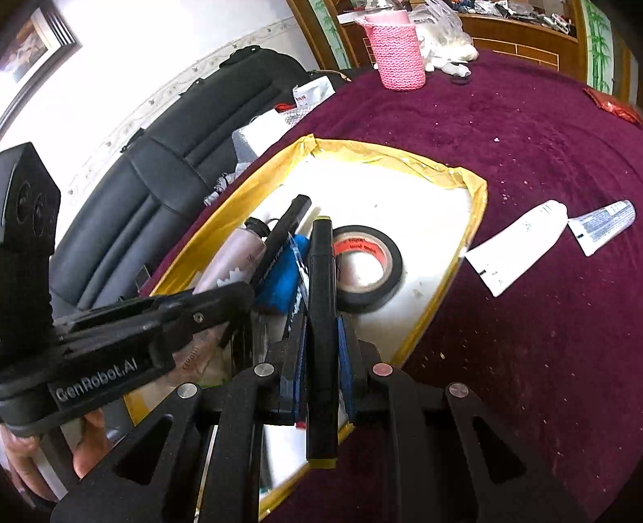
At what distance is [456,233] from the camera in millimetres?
164

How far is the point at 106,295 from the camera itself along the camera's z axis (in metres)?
0.76

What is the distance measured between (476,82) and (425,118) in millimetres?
178

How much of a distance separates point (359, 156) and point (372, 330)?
0.14m

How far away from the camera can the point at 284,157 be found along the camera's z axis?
0.757 feet

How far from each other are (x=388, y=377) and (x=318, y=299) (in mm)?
59

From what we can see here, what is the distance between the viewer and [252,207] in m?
0.23

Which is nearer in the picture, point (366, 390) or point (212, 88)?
point (366, 390)

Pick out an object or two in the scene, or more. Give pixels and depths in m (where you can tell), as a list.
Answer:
- white tube (518, 244): 0.141 m
- purple-covered desk (527, 131)
- smaller blue-and-white tube (604, 224)
- black marker (322, 290): 0.128 m

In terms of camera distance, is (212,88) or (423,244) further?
(212,88)

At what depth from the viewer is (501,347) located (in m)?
0.12

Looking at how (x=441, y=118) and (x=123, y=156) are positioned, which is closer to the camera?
(x=441, y=118)

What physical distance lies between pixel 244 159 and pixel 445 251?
1.01 m

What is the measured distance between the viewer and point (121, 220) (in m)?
0.76

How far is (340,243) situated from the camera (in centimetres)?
17.1

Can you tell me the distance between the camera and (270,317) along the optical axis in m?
0.17

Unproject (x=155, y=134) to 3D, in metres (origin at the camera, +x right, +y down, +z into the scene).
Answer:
(-0.707, -0.543, 0.792)

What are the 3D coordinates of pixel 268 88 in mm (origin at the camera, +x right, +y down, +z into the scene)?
(-263, -867, 1024)
